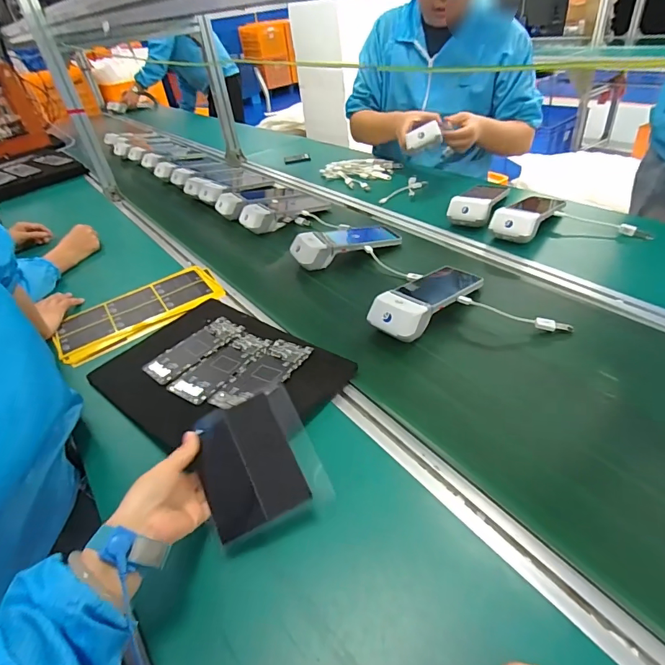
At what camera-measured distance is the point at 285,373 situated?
0.601m

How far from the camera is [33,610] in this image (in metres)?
0.318

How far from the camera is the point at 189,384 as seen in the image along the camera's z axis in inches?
24.27

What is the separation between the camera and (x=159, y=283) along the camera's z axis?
2.895 ft

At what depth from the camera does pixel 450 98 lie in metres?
1.318

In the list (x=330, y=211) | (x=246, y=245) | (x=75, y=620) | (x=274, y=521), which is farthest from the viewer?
(x=330, y=211)

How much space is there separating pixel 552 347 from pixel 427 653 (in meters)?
0.443

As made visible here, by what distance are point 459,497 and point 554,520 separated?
0.307 ft

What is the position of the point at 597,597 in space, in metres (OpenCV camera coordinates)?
(0.234, 0.234, 0.379)

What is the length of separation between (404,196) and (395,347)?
62.5cm

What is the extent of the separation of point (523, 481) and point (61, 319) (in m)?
0.830

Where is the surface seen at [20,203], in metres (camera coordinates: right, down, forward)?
(-1.052, -0.437, 1.450)

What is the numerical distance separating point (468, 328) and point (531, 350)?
0.321ft

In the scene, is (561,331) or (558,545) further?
(561,331)

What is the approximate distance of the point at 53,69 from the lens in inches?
47.46

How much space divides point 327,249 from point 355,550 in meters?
0.573

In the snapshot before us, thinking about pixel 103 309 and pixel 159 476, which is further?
pixel 103 309

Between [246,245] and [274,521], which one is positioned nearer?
[274,521]

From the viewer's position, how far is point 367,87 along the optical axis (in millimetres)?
1408

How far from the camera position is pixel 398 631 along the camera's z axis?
37.6 centimetres

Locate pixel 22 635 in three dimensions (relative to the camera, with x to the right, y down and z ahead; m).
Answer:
(-0.222, 0.217, 0.307)

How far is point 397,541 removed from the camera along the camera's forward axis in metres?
0.423

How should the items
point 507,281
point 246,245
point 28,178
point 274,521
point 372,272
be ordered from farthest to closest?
1. point 28,178
2. point 246,245
3. point 372,272
4. point 507,281
5. point 274,521
